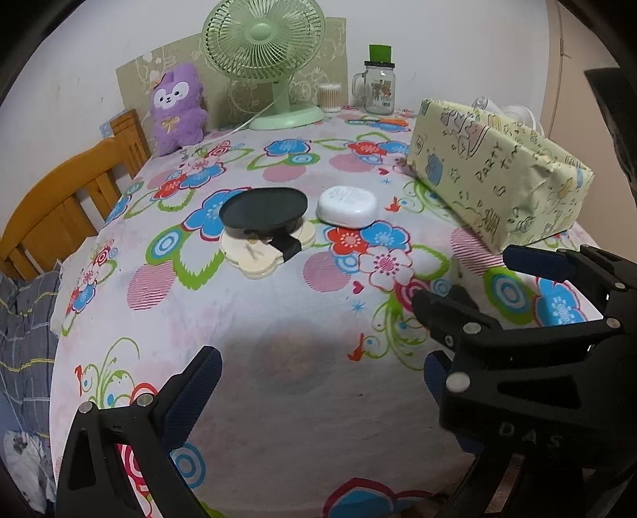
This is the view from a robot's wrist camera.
measured depth of pixel 427,312	4 inches
farther object (pixel 344,292 | pixel 410,475)	pixel 344,292
distance between pixel 247,285 and pixel 427,312	5 inches
pixel 252,147 or pixel 367,240 in front	pixel 367,240
viewer distance to pixel 247,285	7 inches
pixel 298,268 camera depth	7 inches
pixel 410,475 ↔ pixel 298,268 distance	6 inches
